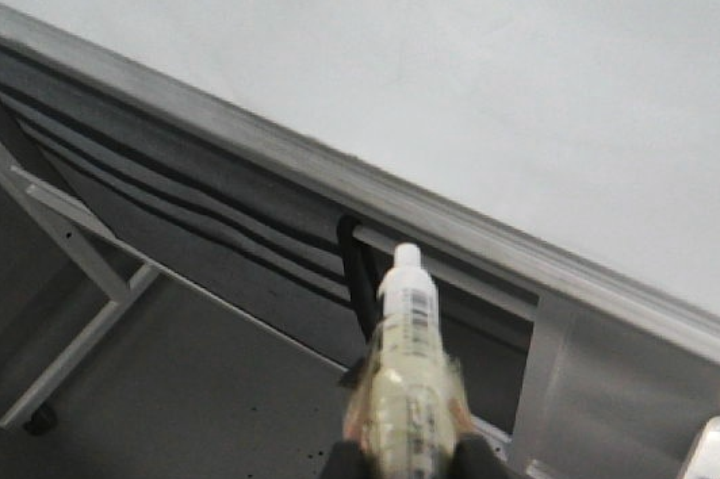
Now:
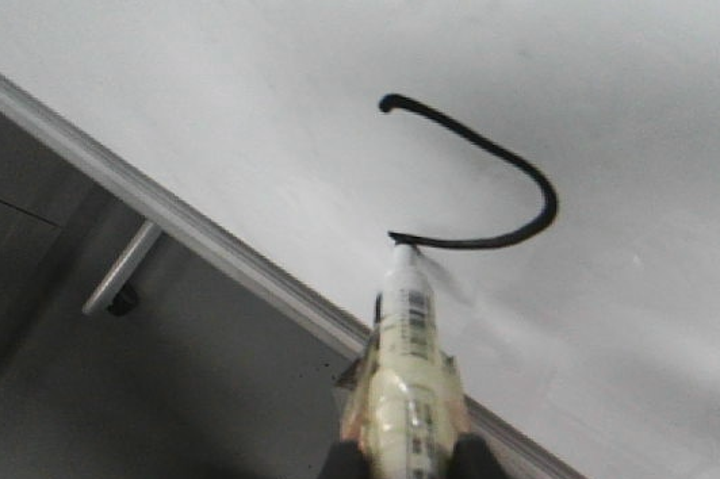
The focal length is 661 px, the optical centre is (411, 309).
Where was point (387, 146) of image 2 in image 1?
out of view
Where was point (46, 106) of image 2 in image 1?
[97, 34]
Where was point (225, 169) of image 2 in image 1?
[235, 34]
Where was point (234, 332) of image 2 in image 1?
[157, 446]
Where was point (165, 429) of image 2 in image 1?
out of view
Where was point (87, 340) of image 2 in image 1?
out of view
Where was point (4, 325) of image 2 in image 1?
out of view
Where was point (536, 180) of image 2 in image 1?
out of view
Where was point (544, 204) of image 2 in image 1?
out of view
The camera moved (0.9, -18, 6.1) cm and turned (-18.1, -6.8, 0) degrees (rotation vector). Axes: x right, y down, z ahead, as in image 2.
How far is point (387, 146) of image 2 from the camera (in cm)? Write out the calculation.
In image 1: out of view, so can't triangulate
Depth ≈ 15.8 cm
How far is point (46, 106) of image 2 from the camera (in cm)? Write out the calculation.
In image 1: (97, 34)
Lens distortion: small
With the camera's turn undone = (97, 34) rotated by (18.1, 6.8, 0) degrees = (135, -234)
Disparity in y = -234 - 106 = -340 px
Pixels from centre = -234 - 309 = -543 px
Depth = (focal length · move down - pixels from centre · move ahead) / disparity = (661 · (-18) - (-543) · 6.1) / (-340) = (-11898 - (-3312.3)) / (-340) = -8585.7 / (-340) = 25.3 cm
